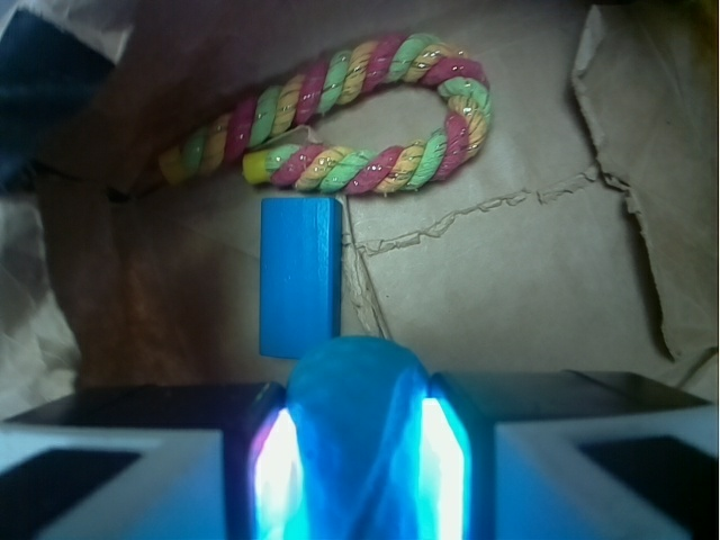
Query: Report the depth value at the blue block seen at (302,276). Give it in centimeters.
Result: 14.2
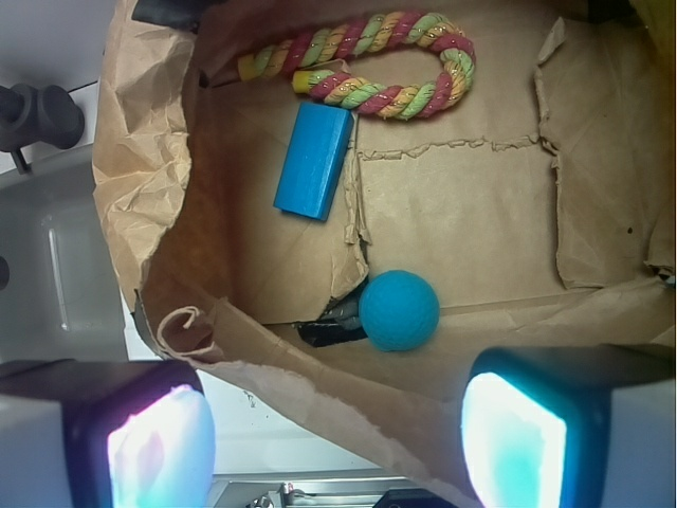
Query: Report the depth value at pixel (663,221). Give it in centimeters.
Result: 16.8
